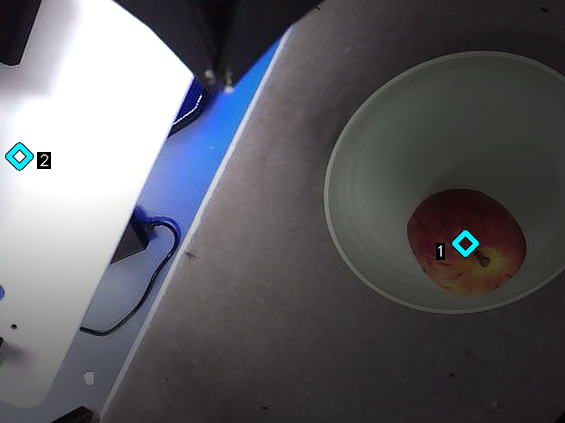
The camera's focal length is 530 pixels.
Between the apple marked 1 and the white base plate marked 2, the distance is 33.6 cm.
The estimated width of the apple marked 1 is 6.5 cm.
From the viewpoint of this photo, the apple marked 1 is 33.2 cm away.
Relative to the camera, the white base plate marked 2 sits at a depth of 42.8 cm.
